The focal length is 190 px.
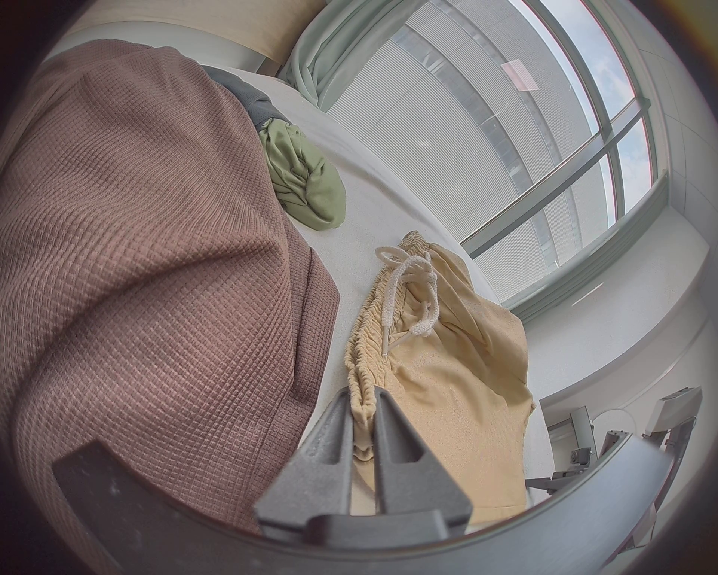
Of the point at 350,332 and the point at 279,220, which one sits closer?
the point at 279,220

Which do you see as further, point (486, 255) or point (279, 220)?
point (486, 255)

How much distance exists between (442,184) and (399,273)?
1225 mm

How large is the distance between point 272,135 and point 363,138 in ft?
3.481

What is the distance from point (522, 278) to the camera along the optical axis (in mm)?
1382

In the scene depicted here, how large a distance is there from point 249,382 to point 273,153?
6.73 inches

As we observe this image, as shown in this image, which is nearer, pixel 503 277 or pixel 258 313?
pixel 258 313

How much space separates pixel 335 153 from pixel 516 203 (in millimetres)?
1425

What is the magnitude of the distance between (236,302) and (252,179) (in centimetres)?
7.9

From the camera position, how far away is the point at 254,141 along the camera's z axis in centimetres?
11.0

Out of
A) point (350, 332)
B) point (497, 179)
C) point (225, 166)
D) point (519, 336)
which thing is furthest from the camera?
point (497, 179)

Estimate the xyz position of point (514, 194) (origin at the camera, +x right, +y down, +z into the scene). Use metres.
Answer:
(1.088, -0.655, 1.035)

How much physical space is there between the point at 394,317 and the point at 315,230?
105 mm

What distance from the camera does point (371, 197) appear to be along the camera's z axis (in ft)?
1.079

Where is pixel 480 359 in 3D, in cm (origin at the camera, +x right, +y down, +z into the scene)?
(13.8, 8.0, 18.9)

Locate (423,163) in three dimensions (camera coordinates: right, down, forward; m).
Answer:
(0.386, -0.738, 0.991)

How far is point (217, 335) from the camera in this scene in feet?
0.183

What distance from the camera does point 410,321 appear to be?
147 millimetres

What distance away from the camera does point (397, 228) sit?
33.0 cm

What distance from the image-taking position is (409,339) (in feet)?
0.480

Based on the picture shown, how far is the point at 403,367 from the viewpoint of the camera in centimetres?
12.4

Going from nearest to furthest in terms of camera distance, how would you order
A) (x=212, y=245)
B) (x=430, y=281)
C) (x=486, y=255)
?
(x=212, y=245), (x=430, y=281), (x=486, y=255)

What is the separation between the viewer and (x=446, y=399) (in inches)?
5.64
